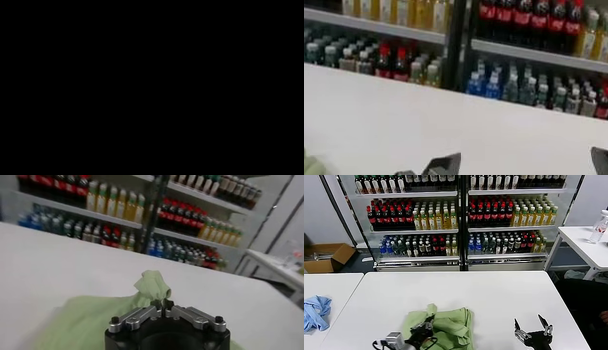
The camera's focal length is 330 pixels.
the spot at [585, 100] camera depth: 1.35m
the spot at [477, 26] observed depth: 1.36m
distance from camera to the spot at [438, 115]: 0.58m
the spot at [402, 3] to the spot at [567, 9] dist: 0.67m
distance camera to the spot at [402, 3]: 1.38m
